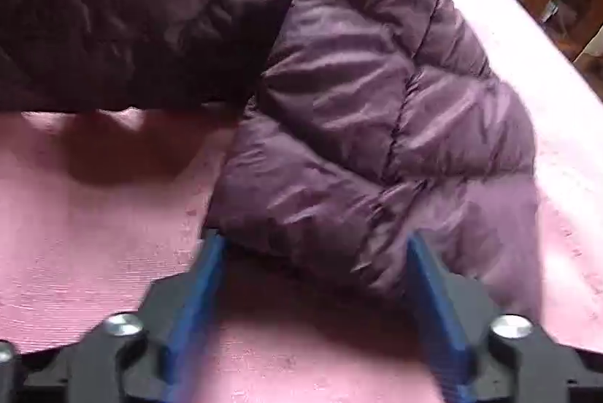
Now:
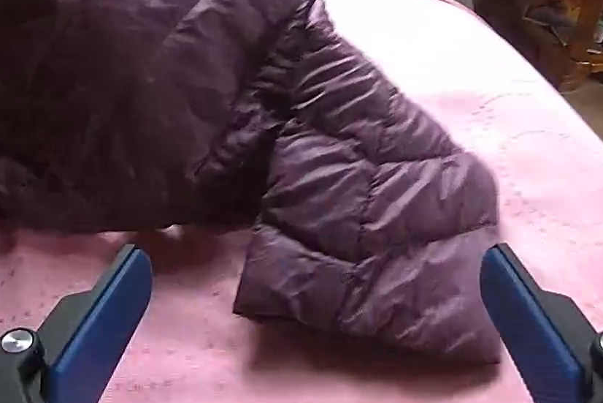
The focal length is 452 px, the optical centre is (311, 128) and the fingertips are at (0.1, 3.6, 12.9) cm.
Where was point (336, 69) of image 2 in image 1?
out of view
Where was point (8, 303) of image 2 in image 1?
out of view
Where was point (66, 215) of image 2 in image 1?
out of view
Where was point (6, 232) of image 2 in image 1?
out of view
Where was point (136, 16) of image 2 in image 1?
out of view
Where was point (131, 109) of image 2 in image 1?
out of view
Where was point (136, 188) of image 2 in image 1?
[89, 49]
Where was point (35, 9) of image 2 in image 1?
out of view
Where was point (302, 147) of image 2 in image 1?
[328, 17]
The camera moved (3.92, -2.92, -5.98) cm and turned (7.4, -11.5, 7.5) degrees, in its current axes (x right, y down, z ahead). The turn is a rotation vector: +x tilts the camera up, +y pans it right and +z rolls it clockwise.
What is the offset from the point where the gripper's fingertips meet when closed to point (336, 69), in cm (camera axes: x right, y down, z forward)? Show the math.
Match in image 1: out of view, so can't triangulate
Depth ~ 22.6 cm
Right of the camera = (x - centre x) * depth / focal length = (336 - 311) * 22.6 / 452 = 1.2 cm
Down from the camera = (y - centre y) * depth / focal length = (69 - 128) * 22.6 / 452 = -3.0 cm
Offset = (right, down, depth) - fingertips = (1.2, -3.0, 22.6) - (0.1, 3.6, 12.9) = (1.1, -6.6, 9.7) cm
Between the fingers? no
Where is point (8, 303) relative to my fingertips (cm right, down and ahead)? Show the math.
Match in image 1: out of view, so can't triangulate
Depth ~ 16.3 cm
Right of the camera ~ -14.1 cm
Down from the camera ~ 8.1 cm
Offset = (right, down, depth) - fingertips = (-14.1, 8.1, 16.3) - (0.1, 3.6, 12.9) = (-14.2, 4.5, 3.4) cm
Between the fingers? no
